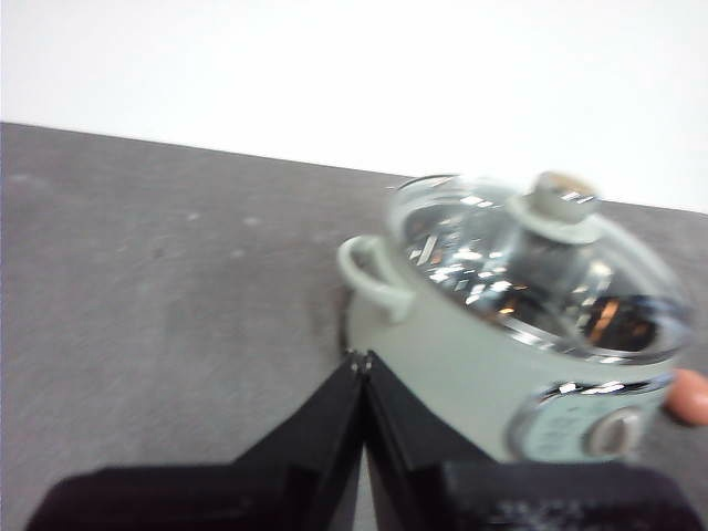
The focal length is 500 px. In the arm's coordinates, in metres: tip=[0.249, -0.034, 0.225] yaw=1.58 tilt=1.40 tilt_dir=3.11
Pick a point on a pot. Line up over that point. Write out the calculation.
Pot: at (465, 365)
Going straight down, the gripper lands: below the picture
Gap right in the picture ≈ 0.091 m
Gap up in the picture ≈ 0.140 m
Picture right, in the arm's axes = (cos(yaw), sin(yaw)) = (cos(1.58), sin(1.58)) = (-0.009, 1.000)
Picture up, in the arm's axes = (-sin(yaw), cos(yaw)) = (-1.000, -0.009)
Move = gap right × picture right + gap up × picture up = 0.091 × (-0.009, 1.000) + 0.140 × (-1.000, -0.009) = (-0.141, 0.090) m
New position = tip + move = (0.249, -0.034) + (-0.141, 0.090) = (0.108, 0.056) m
Distance to move = √((-0.141)² + 0.090²) = 0.167 m
Lined up already (within 0.02 m)? 0.167 ≥ 0.02, so no
